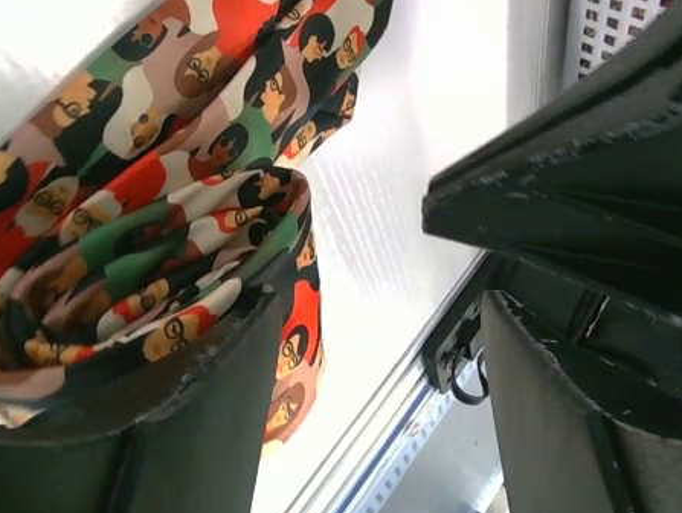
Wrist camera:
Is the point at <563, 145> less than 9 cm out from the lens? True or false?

false

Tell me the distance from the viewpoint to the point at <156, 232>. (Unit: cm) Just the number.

15.5

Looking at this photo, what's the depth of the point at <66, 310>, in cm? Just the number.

13.9

